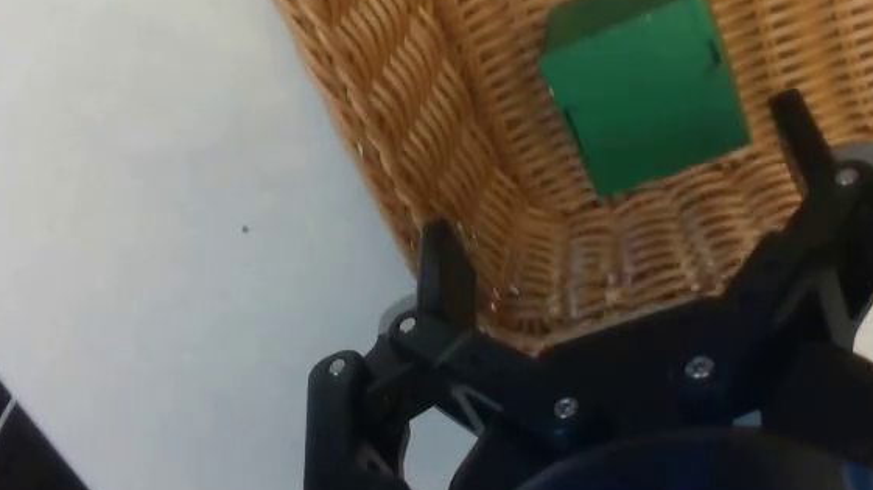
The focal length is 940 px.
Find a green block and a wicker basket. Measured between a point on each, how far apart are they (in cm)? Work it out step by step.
Green block: pixel (637, 70), depth: about 27.3 cm
Wicker basket: pixel (414, 14), depth: about 31.6 cm
Offset in the image plane: about 7.3 cm
Depth offset = 31.6 - 27.3 = 4.3 cm
Total distance = sqrt(offset in the image plane^2 + depth offset^2) = sqrt(7.3^2 + 4.3^2) = 8.5 cm
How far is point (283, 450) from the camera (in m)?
0.476
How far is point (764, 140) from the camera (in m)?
0.337
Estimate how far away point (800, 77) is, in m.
0.324
